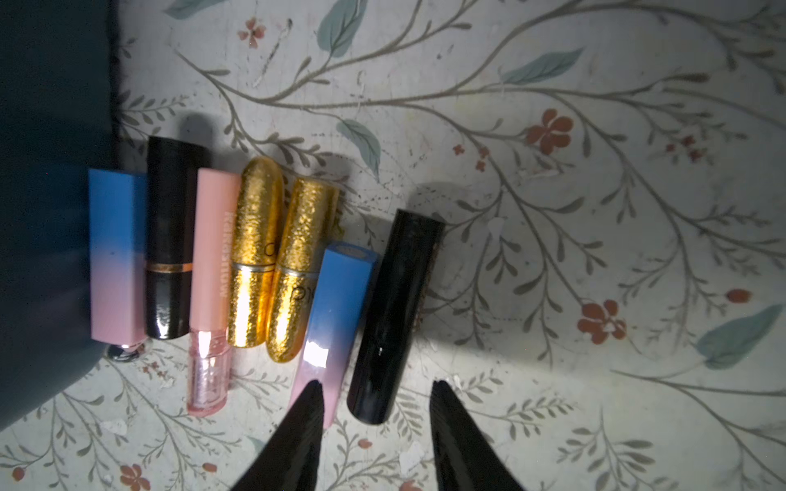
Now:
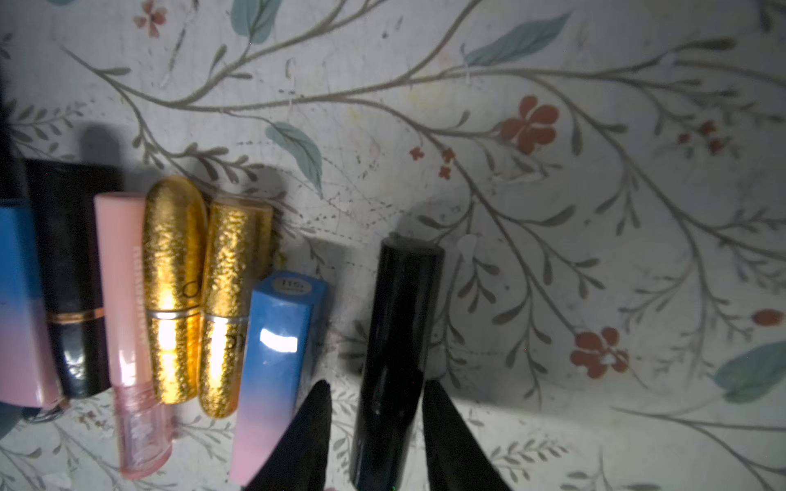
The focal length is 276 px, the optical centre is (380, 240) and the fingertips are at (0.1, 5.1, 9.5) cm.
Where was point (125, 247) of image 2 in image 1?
[218, 212]
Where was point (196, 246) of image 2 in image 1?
[276, 214]
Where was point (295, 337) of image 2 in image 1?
[358, 290]
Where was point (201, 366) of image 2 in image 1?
[273, 314]
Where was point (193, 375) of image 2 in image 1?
[264, 322]
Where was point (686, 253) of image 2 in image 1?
[672, 239]
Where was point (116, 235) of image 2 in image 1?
[212, 202]
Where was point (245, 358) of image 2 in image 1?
[312, 309]
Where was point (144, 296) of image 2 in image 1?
[231, 253]
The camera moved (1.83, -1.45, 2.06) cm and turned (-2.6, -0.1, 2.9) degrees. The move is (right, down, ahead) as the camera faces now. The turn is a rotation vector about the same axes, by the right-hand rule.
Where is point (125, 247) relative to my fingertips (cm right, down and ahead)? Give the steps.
In image 1: (218, 212)
Lens distortion: small
Without the rotation = (218, 212) rotated by (2.6, 0.1, -2.9) degrees = (216, 208)
Parallax in x = 216 − 125 = 91 px
Pixels from centre = 216 − 380 = -164 px
Depth = (focal length × move right − pixels from centre × move ahead) ÷ parallax = (276 × 1.83 − (-164) × 2.06) ÷ 91 = (505.08 − (-337.84)) ÷ 91 = 842.92 ÷ 91 = 9.3 cm
Right of the camera = (x − centre x) × depth ÷ focal length = (125 − 380) × 9.3 ÷ 276 = -8.6 cm
Down from the camera = (y − centre y) × depth ÷ focal length = (247 − 240) × 9.3 ÷ 276 = 0.2 cm
From the fingertips = (right, down, depth) − fingertips = (-8.6, 0.2, 9.3) − (0.1, 5.1, 9.5) = (-8.7, -4.9, -0.2) cm
Would closing now pinch that exact spot? no
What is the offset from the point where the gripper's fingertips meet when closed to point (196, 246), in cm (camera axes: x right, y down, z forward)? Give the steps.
In image 1: (276, 214)
Lens distortion: small
Without the rotation = (276, 214) rotated by (2.6, 0.1, -2.9) degrees = (275, 207)
Parallax in x = 275 − 196 = 79 px
Pixels from centre = 275 − 380 = -105 px
Depth = (focal length × move right − pixels from centre × move ahead) ÷ parallax = (276 × 1.83 − (-105) × 2.06) ÷ 79 = (505.08 − (-216.3)) ÷ 79 = 721.38 ÷ 79 = 9.1 cm
Right of the camera = (x − centre x) × depth ÷ focal length = (196 − 380) × 9.1 ÷ 276 = -6.1 cm
Down from the camera = (y − centre y) × depth ÷ focal length = (246 − 240) × 9.1 ÷ 276 = 0.2 cm
From the fingertips = (right, down, depth) − fingertips = (-6.1, 0.2, 9.1) − (0.1, 5.1, 9.5) = (-6.2, -4.9, -0.4) cm
Would closing now pinch that exact spot? no
